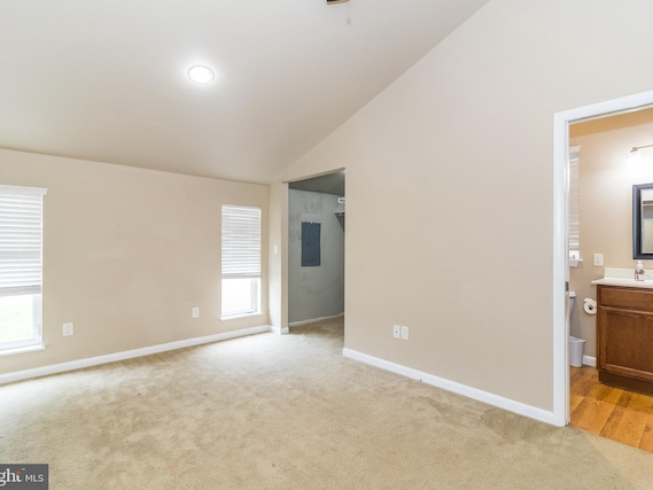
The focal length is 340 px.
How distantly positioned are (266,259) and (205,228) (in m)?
1.02

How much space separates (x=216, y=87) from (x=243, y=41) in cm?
54

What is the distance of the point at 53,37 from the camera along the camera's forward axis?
2324mm

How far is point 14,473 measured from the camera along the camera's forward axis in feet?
6.54

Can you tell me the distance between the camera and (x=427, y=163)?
3.16 m

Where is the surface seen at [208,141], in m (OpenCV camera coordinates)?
(-1.27, -1.12, 3.74)

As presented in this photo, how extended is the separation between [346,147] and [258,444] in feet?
9.91

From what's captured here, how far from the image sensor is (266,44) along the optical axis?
267 cm

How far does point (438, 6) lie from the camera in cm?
262

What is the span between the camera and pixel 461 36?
2.87 meters

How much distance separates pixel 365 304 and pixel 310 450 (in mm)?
1803

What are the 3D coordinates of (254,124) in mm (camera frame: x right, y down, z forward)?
(-748, -1256, 3587)

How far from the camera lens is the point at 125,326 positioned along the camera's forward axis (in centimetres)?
396

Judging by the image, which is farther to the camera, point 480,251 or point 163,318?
point 163,318

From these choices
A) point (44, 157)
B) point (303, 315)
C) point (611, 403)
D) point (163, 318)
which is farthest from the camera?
point (303, 315)

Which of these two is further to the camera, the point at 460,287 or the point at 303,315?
the point at 303,315

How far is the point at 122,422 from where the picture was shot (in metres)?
2.52

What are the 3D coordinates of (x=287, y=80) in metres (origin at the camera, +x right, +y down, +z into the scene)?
(-0.34, -1.47, 3.07)

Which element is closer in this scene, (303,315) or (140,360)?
(140,360)

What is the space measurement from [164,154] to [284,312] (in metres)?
2.59

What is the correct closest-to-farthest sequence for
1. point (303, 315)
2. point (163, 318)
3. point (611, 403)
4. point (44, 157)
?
1. point (611, 403)
2. point (44, 157)
3. point (163, 318)
4. point (303, 315)

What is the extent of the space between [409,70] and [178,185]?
3.01m

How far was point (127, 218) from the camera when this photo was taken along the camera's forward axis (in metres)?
3.96
